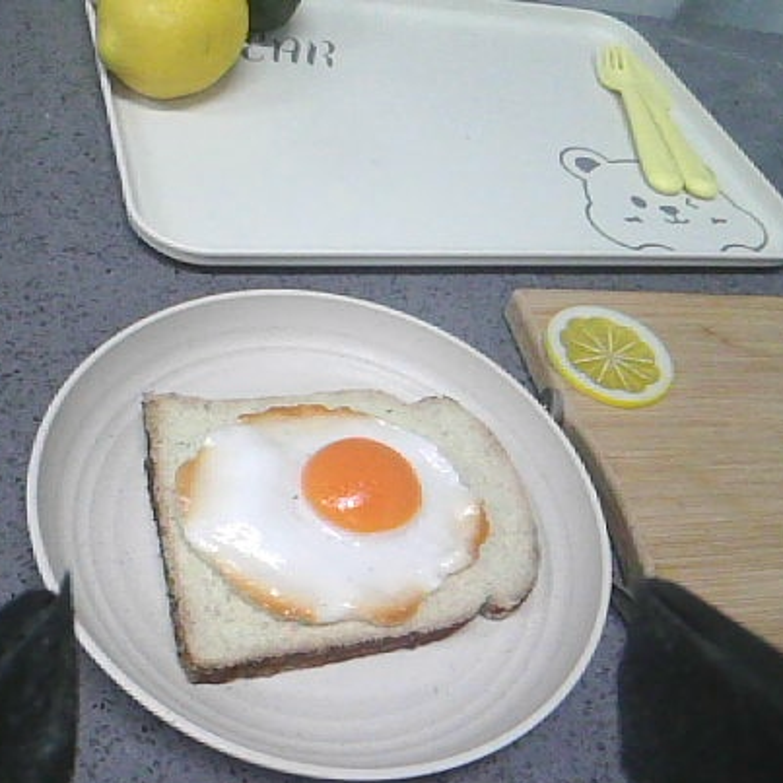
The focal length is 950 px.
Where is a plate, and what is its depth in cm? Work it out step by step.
Position in the image: (403, 714)
Edge pixels: (54, 402), (584, 667)
Span in the image = sqrt((584 - 54)**2 + (667 - 402)**2) = 593 px
True span ~ 19.5 cm
Distance = focal length * true span / span in the image = 950 * 19.5 / 593 = 31.2 cm
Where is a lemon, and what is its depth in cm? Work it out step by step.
Position in the image: (170, 49)
Edge pixels: (98, 49), (241, 49)
Span in the image = 241 - 98 = 143 px
True span ~ 7.3 cm
Distance = focal length * true span / span in the image = 950 * 7.3 / 143 = 48.5 cm
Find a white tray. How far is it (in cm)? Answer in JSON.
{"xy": [385, 131], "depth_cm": 54.3}
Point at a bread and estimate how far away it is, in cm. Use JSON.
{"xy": [230, 640], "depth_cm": 29.0}
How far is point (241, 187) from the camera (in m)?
0.470
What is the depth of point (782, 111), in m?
0.691
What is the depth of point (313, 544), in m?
0.311
